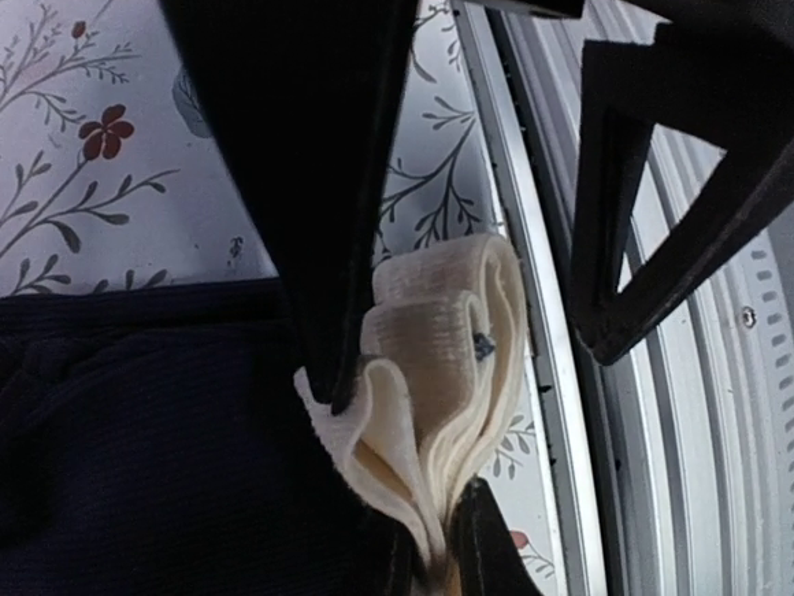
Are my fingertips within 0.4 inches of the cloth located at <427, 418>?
no
